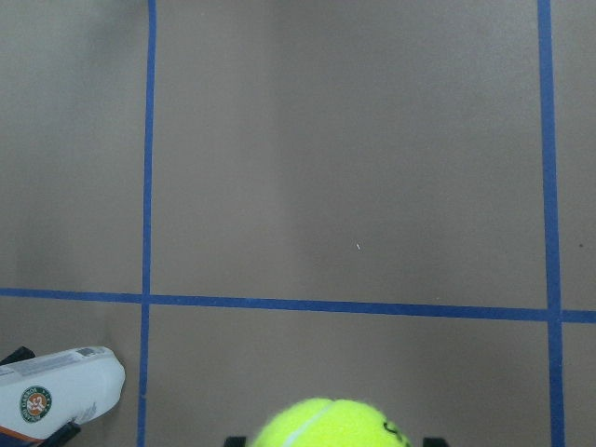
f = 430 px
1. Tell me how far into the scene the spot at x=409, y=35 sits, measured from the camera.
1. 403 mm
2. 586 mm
1
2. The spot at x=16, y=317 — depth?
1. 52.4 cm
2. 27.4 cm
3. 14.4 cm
1
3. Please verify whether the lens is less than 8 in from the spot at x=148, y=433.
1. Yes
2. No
2
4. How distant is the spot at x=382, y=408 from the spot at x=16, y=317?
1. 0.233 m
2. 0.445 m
2
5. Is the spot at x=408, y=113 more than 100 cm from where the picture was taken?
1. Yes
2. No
2
